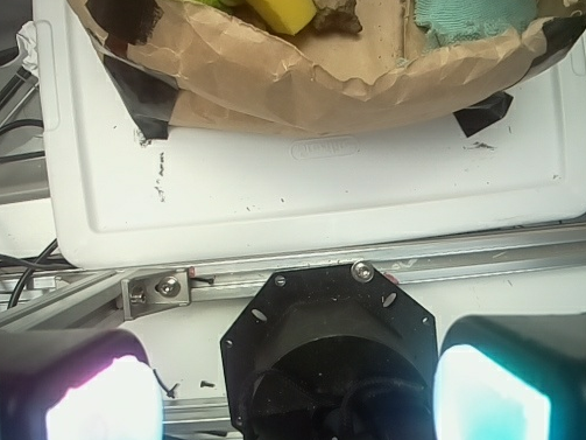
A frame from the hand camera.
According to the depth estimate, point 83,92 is 29.0 centimeters from the camera.
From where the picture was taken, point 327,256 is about 28.2 centimeters away.
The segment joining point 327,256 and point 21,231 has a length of 24.3 centimeters.
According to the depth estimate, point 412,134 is 28.5 centimeters from the camera.
